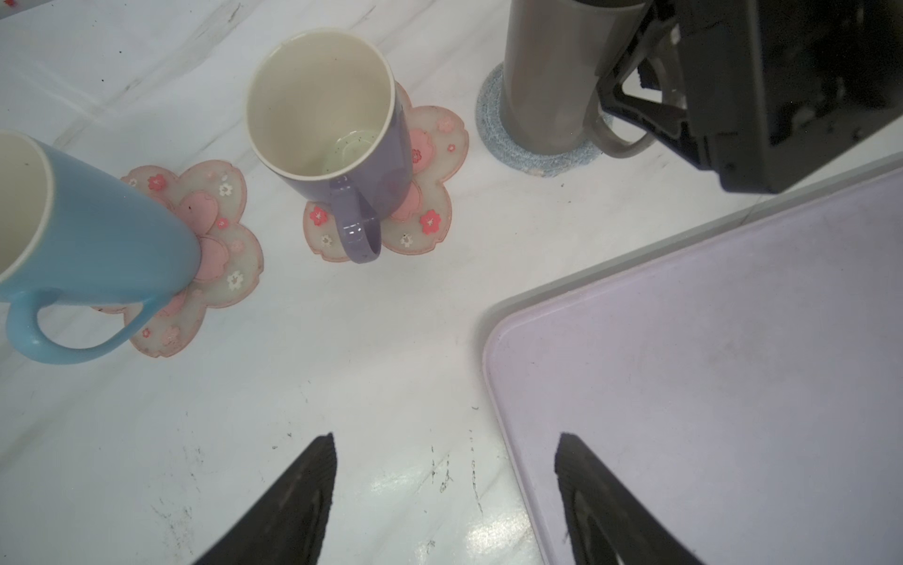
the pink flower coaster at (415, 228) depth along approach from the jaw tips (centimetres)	18
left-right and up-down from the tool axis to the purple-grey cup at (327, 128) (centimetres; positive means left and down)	(+9, -7)
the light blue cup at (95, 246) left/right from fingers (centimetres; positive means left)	+19
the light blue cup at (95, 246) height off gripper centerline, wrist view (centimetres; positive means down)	-2
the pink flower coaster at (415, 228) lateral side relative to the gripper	left
